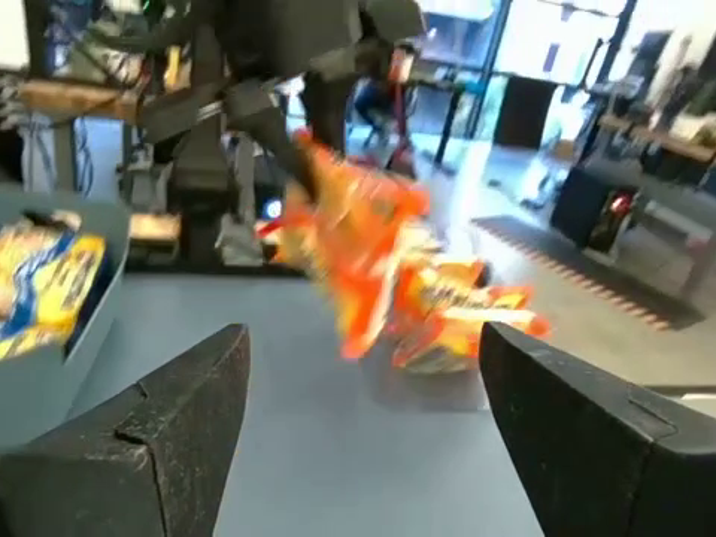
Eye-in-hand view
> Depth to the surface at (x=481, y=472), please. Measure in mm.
Depth: 428 millimeters.
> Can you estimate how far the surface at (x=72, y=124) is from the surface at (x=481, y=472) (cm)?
I get 154.1 centimeters.
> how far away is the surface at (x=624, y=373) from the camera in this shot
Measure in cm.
The camera is 211.9 centimeters from the surface at (x=624, y=373).
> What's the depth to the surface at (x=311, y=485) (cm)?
It's 38.1 centimeters away.
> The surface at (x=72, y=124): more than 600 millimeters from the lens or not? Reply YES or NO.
YES
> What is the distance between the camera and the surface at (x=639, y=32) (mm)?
4186 millimeters from the camera.
